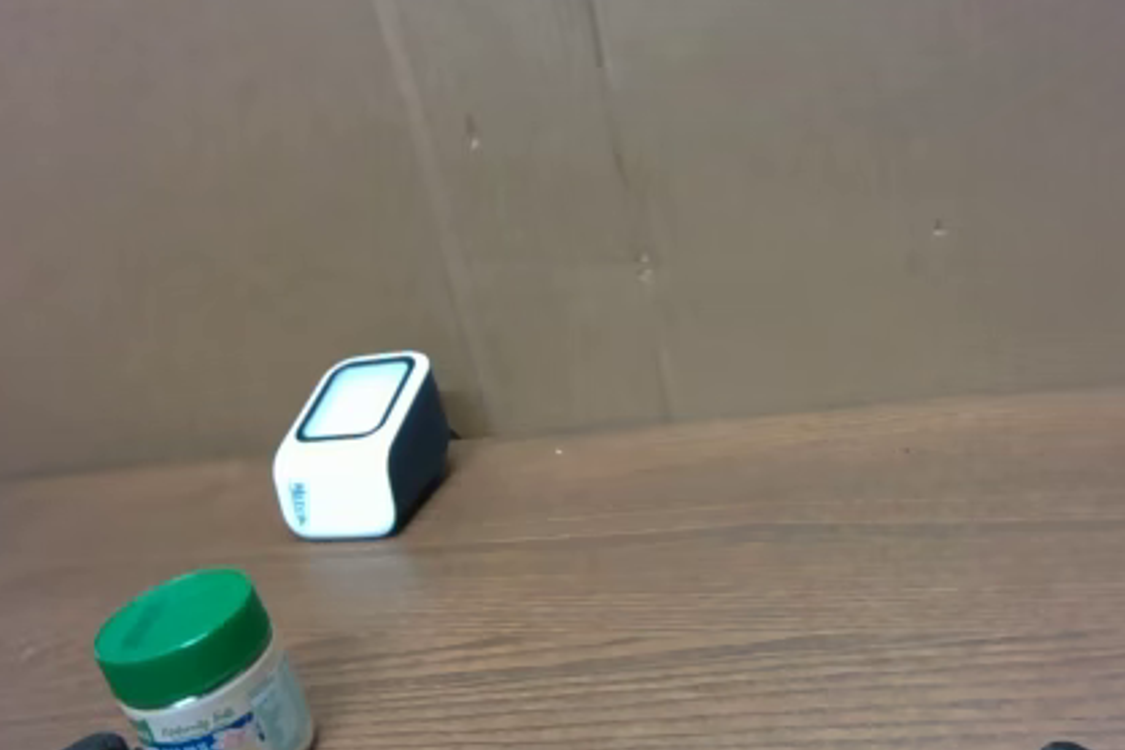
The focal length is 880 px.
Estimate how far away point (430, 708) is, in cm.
40.8
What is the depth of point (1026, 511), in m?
0.452
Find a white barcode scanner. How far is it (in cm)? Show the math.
Location: (357, 470)
Opposite edges: (276, 460), (450, 435)
Size in pixels = √((450 − 276)² + (460 − 435)²) = 176 px
True size ≈ 12.0 cm
Depth = focal length × true size ÷ size in pixels = 880 × 12.0 ÷ 176 = 60.0 cm
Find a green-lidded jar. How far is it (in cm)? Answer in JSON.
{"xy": [195, 667], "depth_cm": 34.4}
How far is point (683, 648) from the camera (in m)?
0.409
